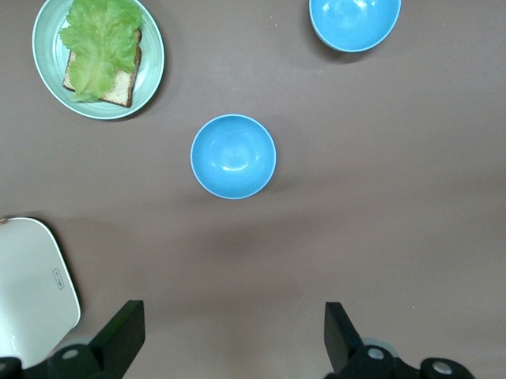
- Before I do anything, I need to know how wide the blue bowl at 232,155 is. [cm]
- Approx. 13.4 centimeters.
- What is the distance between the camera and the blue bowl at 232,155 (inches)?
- Approx. 20.3 inches.
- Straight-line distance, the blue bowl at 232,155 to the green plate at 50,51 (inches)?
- Approx. 13.0 inches.
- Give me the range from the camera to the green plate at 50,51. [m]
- Approx. 0.480 meters.
